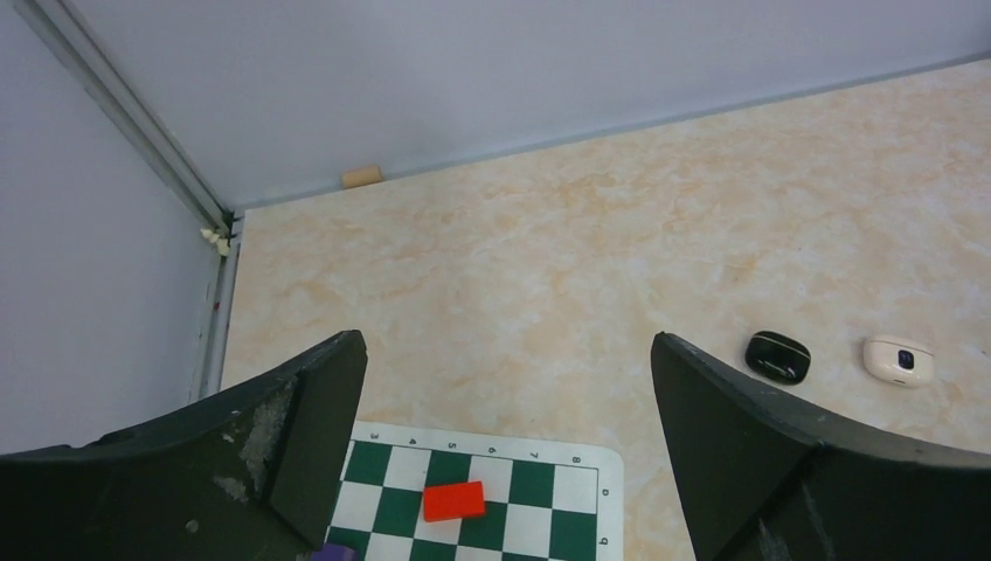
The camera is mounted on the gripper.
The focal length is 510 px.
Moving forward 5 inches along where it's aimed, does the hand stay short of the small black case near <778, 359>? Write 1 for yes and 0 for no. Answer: 1
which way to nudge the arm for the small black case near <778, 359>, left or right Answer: My answer: right.
